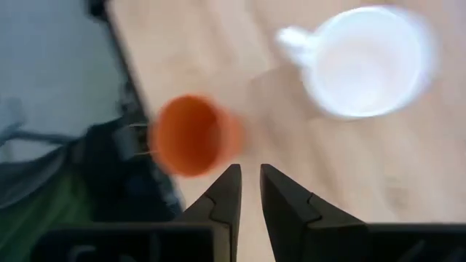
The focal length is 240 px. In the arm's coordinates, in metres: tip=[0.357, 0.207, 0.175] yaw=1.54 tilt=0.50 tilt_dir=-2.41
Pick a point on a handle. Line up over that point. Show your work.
Handle: pixel (298, 42)
Going straight down, the gripper lands at: (295, 148)
Gap right in the picture ≈ 0.011 m
Gap up in the picture ≈ 0.097 m
Picture right, in the arm's axes = (cos(yaw), sin(yaw)) = (cos(1.54), sin(1.54)) = (0.031, 1.000)
Picture up, in the arm's axes = (-sin(yaw), cos(yaw)) = (-1.000, 0.031)
Move = gap right · picture right + gap up · picture up = 0.011 · (0.031, 1.000) + 0.097 · (-1.000, 0.031) = (-0.097, 0.014) m
New position = tip + move = (0.357, 0.207) + (-0.097, 0.014) = (0.260, 0.221) m
Distance to move = √((-0.097)² + 0.014²) = 0.098 m
Lined up already (within 0.02 m)? 0.098 ≥ 0.02, so no
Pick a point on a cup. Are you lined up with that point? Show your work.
Cup: pixel (365, 58)
Going straight down, the gripper lands at: (295, 148)
Gap right in the picture ≈ 0.061 m
Gap up in the picture ≈ 0.077 m
Picture right, in the arm's axes = (cos(yaw), sin(yaw)) = (cos(1.54), sin(1.54)) = (0.031, 1.000)
Picture up, in the arm's axes = (-sin(yaw), cos(yaw)) = (-1.000, 0.031)
Move = gap right · picture right + gap up · picture up = 0.061 · (0.031, 1.000) + 0.077 · (-1.000, 0.031) = (-0.075, 0.063) m
New position = tip + move = (0.357, 0.207) + (-0.075, 0.063) = (0.282, 0.270) m
Distance to move = √((-0.075)² + 0.063²) = 0.098 m
Lined up (within 0.02 m)? 0.098 ≥ 0.02, so no
